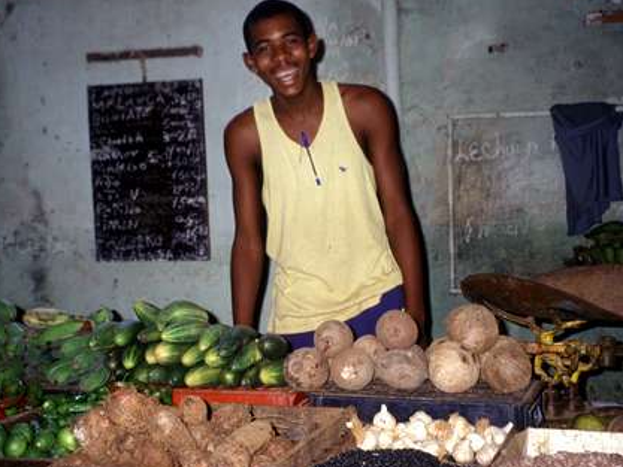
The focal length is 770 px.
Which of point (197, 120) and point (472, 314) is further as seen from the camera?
point (197, 120)

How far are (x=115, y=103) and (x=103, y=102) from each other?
4.4 inches

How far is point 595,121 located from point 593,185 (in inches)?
18.1

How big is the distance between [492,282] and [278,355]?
38.3 inches

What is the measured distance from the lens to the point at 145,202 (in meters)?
6.44

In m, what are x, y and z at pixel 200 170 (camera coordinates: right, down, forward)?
(-0.91, -0.52, 6.34)

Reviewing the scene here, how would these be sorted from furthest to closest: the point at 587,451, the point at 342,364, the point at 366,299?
the point at 366,299, the point at 342,364, the point at 587,451

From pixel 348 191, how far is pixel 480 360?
1305 millimetres

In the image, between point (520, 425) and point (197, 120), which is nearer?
point (520, 425)

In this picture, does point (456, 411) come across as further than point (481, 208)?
No

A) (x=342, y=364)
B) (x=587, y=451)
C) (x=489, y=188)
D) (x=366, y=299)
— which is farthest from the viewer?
(x=489, y=188)

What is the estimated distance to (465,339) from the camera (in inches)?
119

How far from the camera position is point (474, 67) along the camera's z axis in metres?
5.97

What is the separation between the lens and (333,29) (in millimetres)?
6080

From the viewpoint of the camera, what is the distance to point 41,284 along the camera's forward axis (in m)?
6.71

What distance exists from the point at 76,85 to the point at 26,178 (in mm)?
947

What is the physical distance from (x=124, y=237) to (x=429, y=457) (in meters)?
4.51

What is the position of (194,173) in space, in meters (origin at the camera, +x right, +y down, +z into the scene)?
(-0.96, -0.49, 6.35)

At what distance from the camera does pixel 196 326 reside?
3.50 metres

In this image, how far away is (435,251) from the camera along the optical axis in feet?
20.1

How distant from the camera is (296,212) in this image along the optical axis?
4089mm

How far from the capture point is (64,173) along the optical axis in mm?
6621

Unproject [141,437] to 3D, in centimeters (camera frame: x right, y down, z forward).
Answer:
(-57, 68, 255)
